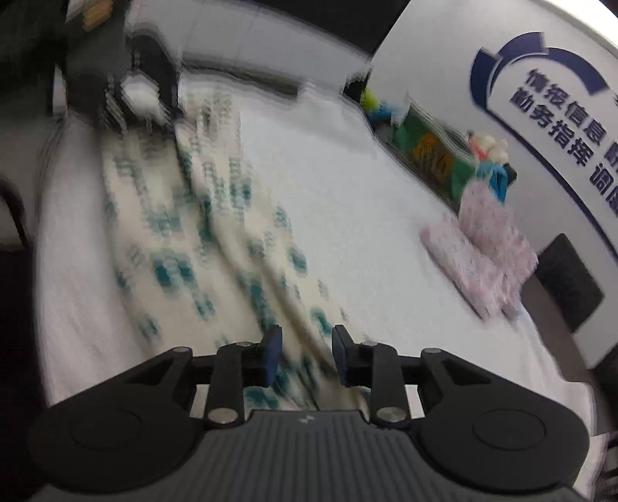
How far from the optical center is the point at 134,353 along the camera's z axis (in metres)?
0.15

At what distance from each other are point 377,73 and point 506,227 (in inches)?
105.90

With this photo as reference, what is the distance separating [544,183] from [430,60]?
1658 mm

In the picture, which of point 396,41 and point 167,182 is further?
point 396,41

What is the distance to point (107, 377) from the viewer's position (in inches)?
5.27

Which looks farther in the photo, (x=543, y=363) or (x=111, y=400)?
(x=543, y=363)

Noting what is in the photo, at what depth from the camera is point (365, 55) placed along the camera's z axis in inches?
83.86

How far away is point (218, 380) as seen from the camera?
0.07 metres

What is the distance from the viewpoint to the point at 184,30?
1.29 m

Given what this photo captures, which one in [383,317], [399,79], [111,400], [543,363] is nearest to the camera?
[111,400]

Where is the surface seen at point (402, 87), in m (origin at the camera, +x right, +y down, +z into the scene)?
(0.973, -1.836, 2.491)

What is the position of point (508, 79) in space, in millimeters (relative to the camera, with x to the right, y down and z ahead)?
(1793, -1648, 1722)

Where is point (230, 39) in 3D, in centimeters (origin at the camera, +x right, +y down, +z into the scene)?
(-55.3, -157.0, 152.4)

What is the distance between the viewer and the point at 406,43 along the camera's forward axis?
210.8cm

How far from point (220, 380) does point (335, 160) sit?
470mm

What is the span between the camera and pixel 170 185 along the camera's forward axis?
9.04 inches

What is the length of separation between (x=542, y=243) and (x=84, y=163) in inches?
106.57

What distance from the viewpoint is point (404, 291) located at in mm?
324

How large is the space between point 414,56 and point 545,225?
2083mm

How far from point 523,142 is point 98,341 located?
2.79m

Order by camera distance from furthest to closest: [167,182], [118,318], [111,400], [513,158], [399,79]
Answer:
[399,79] → [513,158] → [167,182] → [118,318] → [111,400]

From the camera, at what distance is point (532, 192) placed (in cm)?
183.0

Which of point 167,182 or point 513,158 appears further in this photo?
point 513,158
